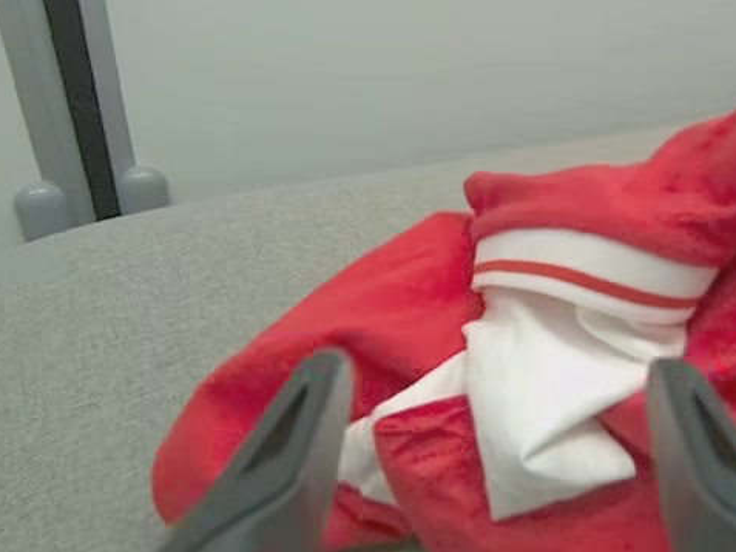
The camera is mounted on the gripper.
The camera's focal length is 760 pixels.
depth at the surface at <602, 289>: 6.7 in
camera distance the surface at <189, 68> minus the surface at <408, 176>: 8.2 in
the surface at <585, 329> depth (from camera): 6.9 in
